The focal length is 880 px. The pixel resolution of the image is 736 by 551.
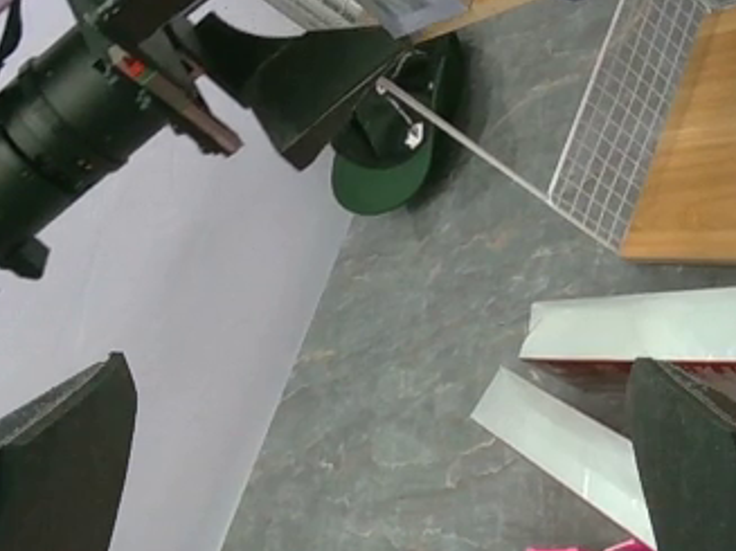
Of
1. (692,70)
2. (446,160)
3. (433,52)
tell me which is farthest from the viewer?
(433,52)

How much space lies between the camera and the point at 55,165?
373 millimetres

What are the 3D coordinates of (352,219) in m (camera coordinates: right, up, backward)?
(-0.017, 0.062, -0.972)

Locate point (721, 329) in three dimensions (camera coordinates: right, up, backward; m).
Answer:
(0.172, -0.026, -0.423)

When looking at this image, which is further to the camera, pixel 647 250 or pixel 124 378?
pixel 647 250

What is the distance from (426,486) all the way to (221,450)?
35.6 cm

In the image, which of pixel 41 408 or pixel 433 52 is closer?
pixel 41 408

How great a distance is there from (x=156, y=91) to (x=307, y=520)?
0.502 metres

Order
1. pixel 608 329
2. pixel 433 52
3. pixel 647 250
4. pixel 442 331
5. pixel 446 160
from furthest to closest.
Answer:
pixel 433 52 > pixel 446 160 > pixel 442 331 > pixel 647 250 > pixel 608 329

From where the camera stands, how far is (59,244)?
0.857 meters

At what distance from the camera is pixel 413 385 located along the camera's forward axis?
0.714 m

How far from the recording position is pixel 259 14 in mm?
965

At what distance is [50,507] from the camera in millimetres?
113

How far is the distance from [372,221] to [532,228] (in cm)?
25.2

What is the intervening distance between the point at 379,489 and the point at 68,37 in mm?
439

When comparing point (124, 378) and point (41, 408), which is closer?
point (41, 408)

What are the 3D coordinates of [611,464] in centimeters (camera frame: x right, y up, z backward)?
(12.2, -9.5, -44.0)

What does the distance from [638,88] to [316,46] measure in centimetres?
27.4

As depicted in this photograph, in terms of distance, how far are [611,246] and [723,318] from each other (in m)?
0.148

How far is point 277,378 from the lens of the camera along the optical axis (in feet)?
3.131

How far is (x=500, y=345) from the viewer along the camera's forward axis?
0.647 m

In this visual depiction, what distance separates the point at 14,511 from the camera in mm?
103

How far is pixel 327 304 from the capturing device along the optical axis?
896 millimetres
